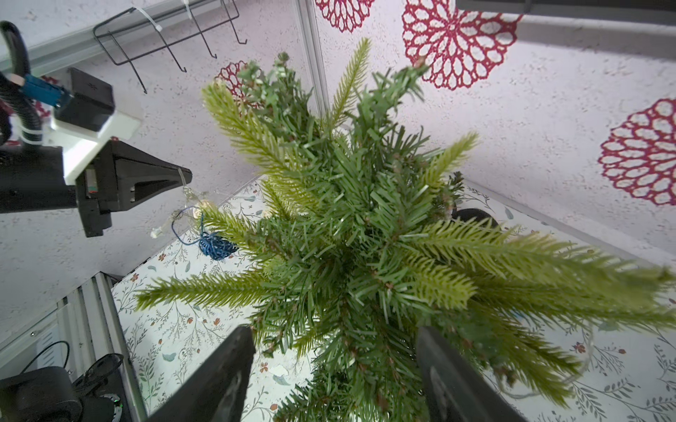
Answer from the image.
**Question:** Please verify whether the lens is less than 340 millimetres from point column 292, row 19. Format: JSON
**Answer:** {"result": false}

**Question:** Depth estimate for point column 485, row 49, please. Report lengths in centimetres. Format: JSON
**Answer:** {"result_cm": 41.4}

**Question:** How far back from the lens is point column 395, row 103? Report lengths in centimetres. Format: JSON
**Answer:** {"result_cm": 11.4}

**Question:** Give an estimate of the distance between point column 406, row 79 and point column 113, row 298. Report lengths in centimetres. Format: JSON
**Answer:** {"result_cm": 70.3}

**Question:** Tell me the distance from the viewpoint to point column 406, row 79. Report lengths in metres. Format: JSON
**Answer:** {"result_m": 0.107}

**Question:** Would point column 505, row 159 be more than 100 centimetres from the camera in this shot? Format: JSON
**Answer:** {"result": false}

